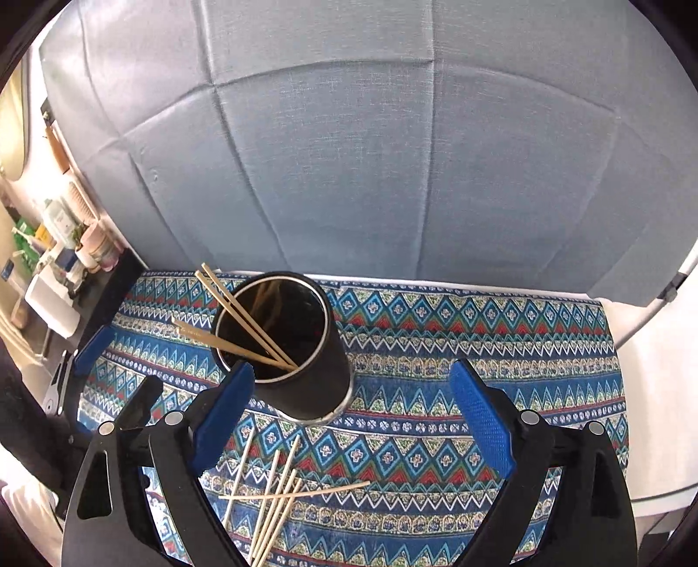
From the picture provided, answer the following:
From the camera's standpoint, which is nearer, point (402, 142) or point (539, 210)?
point (402, 142)

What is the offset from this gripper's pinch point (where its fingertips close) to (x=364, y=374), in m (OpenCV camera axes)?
(0.020, 0.075, 0.214)

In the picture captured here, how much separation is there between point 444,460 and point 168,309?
525mm

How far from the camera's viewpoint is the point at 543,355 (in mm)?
323

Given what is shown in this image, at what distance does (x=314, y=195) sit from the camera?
0.983 ft

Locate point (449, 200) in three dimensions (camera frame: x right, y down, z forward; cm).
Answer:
(11.3, -10.0, 27.5)

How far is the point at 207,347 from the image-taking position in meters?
0.384

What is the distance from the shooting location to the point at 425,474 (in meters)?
0.258

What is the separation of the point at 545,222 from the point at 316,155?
0.937 feet

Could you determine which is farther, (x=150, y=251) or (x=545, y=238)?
(x=150, y=251)

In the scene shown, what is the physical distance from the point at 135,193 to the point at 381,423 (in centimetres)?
51.2

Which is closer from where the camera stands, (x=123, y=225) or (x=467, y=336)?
(x=467, y=336)

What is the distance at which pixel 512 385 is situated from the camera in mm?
307

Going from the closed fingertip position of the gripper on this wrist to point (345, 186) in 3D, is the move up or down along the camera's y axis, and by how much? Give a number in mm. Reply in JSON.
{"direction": "up", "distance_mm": 151}

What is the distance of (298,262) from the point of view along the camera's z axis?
413 mm

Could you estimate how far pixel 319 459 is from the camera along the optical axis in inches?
11.01

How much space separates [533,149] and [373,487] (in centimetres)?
41.3

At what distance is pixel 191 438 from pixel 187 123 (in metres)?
0.318

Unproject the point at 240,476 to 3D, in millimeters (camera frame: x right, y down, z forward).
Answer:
(-140, 240, 263)

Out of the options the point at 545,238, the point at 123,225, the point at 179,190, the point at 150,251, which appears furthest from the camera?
the point at 150,251

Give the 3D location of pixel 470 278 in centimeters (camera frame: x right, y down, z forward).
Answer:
(18.7, -1.9, 38.2)

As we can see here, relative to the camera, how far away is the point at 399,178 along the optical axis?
0.264m

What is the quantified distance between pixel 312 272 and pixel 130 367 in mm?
396

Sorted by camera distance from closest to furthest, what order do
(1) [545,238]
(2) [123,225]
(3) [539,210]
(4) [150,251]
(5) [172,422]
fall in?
(5) [172,422] < (3) [539,210] < (1) [545,238] < (2) [123,225] < (4) [150,251]

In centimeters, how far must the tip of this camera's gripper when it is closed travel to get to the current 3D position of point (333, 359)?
9.6

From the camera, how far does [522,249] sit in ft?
1.012

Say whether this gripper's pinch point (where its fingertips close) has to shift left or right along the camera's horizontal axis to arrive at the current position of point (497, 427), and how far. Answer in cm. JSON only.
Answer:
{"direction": "right", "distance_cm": 4.7}
